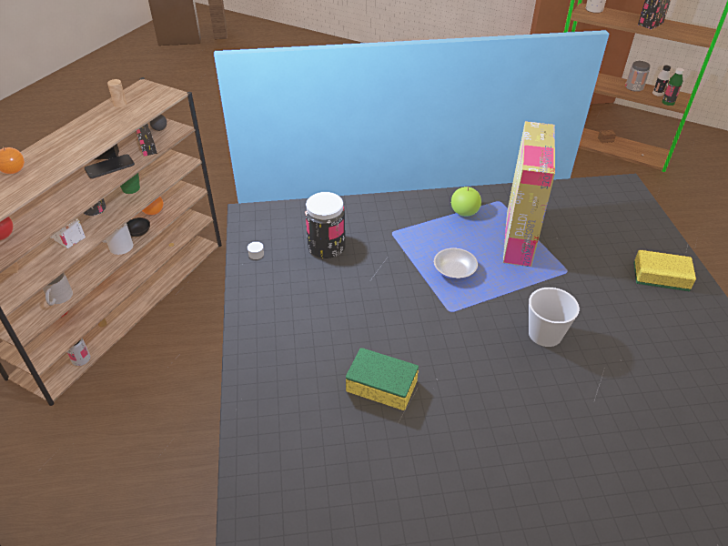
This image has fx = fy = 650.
distance from the spot at pixel (338, 287) to the jar near (325, 225)?
a. 0.21m b. 0.12m c. 0.07m d. 0.04m
b
What depth would a depth sensor at the camera report for the jar near (325, 225)?
a. 1.23m b. 0.59m
a
Could you figure out which of the cup near (552, 310) and the spot at pixel (579, 545) is farther away?
a. the spot at pixel (579, 545) b. the cup near (552, 310)
b
If I'm looking through this camera, how far away is the sponge near (664, 270)?
a. 6.49m b. 1.23m c. 2.14m d. 3.73m
b
Say the depth of the spot at pixel (462, 174).
a. 4.01m b. 1.84m
b
Which is more close to camera, the spot at pixel (95, 298) or the spot at pixel (338, 287)?
a. the spot at pixel (95, 298) b. the spot at pixel (338, 287)
b
I want to know how far the box near (530, 193) is from the camera.
a. 1.16m b. 3.49m c. 2.02m d. 0.67m
a
